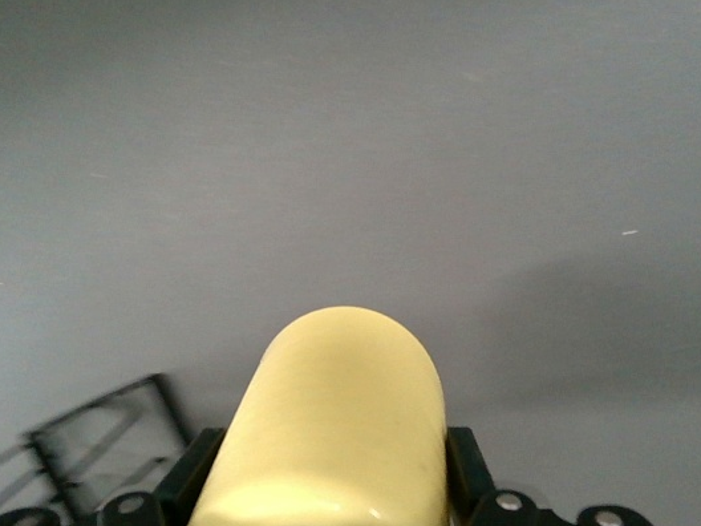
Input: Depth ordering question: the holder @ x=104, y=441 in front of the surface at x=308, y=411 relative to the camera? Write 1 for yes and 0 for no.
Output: 0
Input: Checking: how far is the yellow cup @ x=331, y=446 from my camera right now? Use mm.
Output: 109 millimetres
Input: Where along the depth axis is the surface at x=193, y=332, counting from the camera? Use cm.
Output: 34.3 centimetres
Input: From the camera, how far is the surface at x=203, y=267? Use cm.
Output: 33.2 centimetres
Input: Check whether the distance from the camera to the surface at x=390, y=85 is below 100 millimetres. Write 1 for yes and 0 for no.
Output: 0
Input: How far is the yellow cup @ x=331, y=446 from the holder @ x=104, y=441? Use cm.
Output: 33.8 centimetres
